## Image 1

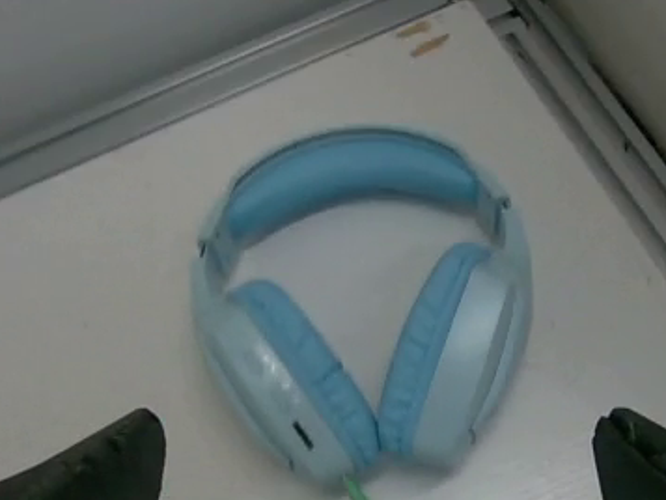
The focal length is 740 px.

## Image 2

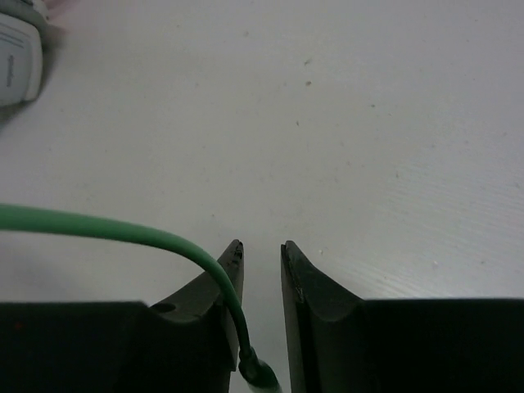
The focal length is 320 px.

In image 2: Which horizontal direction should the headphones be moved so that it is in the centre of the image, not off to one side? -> right
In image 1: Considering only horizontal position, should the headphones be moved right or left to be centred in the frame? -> left
